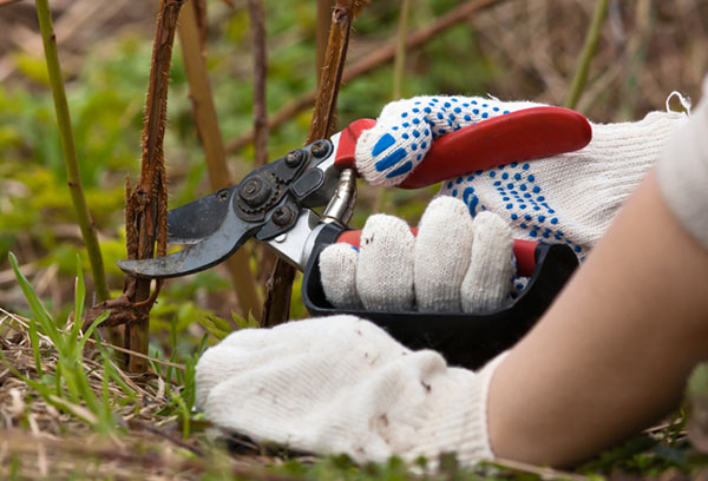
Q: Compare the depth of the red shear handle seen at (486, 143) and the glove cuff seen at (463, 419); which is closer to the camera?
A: the glove cuff
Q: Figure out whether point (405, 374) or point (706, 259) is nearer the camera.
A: point (706, 259)
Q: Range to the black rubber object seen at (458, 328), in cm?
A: 52.9 cm
